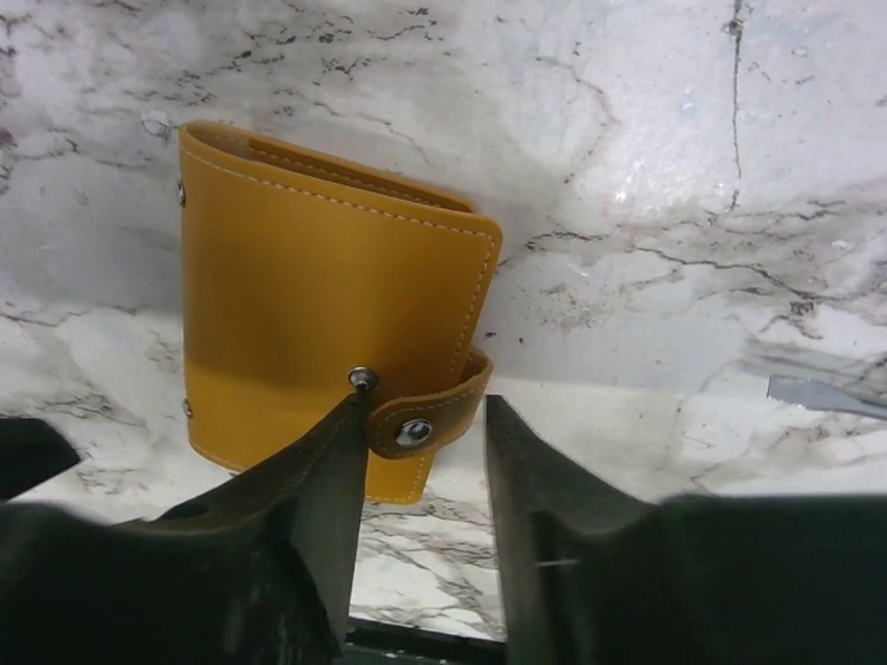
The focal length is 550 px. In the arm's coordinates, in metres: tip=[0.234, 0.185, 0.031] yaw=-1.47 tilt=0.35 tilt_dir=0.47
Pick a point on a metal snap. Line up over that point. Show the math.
Metal snap: pixel (413, 432)
Going straight down, the gripper lands at: (426, 407)
Gap right in the picture ≈ -0.002 m
Gap up in the picture ≈ -0.001 m
Picture right, in the arm's axes = (cos(yaw), sin(yaw)) = (cos(-1.47), sin(-1.47)) = (0.101, -0.995)
Picture up, in the arm's axes = (-sin(yaw), cos(yaw)) = (0.995, 0.101)
Move = gap right × picture right + gap up × picture up = -0.002 × (0.101, -0.995) + (-0.001) × (0.995, 0.101) = (-0.001, 0.002) m
New position = tip + move = (0.234, 0.185) + (-0.001, 0.002) = (0.233, 0.187) m
Length of the move = √((-0.001)² + 0.002²) = 0.002 m
Already lined up (within 0.02 m)? 0.002 < 0.02, so yes
